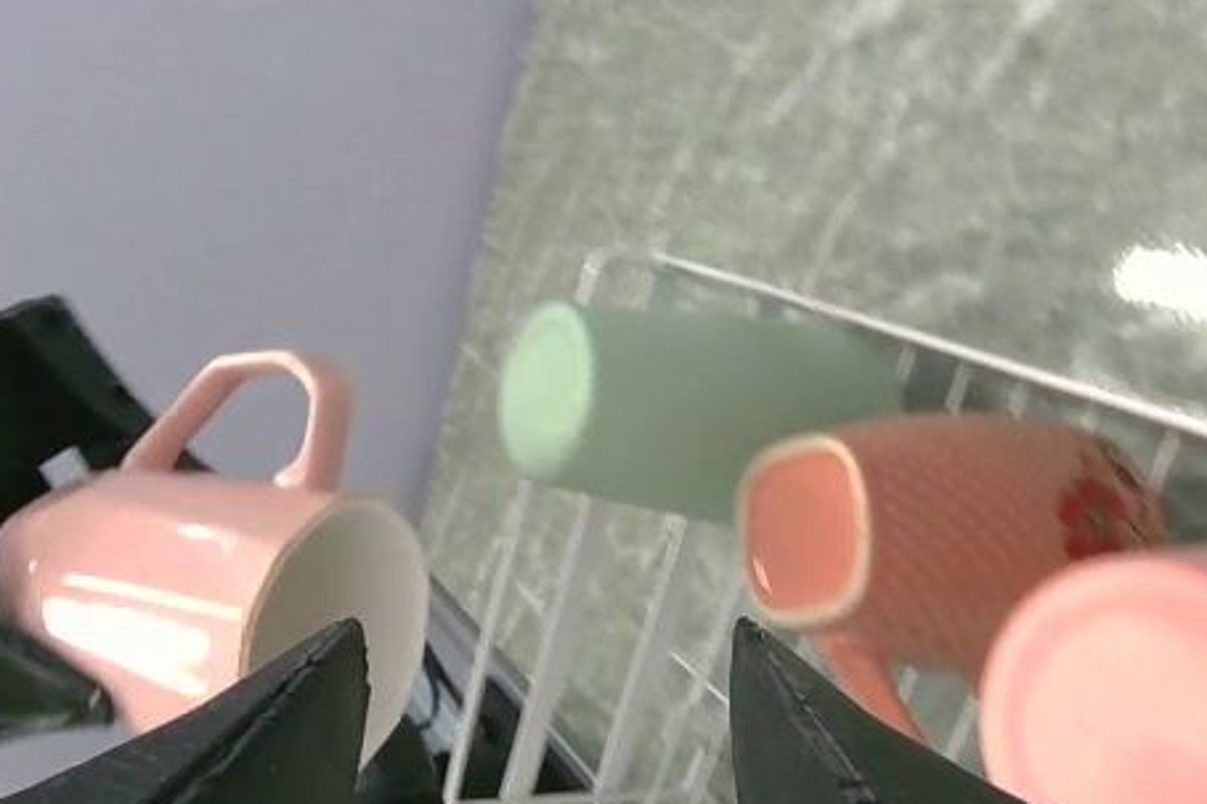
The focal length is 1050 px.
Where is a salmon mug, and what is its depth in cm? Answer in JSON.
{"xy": [892, 537], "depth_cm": 25.6}
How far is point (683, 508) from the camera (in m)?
0.368
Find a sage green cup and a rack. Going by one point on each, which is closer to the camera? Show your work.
Sage green cup: at (645, 409), depth ≈ 33.3 cm
Rack: at (579, 720), depth ≈ 63.6 cm
Depths: 33.3 < 63.6
Closer to the camera: sage green cup
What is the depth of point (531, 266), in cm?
73.0
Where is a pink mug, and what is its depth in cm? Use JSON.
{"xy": [168, 582], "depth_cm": 26.5}
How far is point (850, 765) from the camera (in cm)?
9.2
